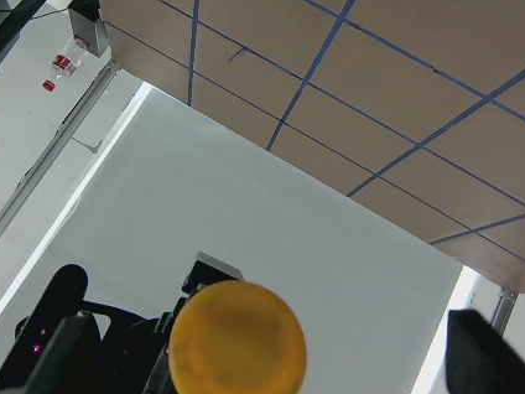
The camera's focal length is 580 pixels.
Quick check: fingertips to the yellow button, along the approach axis, how far, in centimeters? 1.3 cm.
Measure the sideways offset of the yellow button from the jaws. Use centimeters. 0.8 cm to the left.
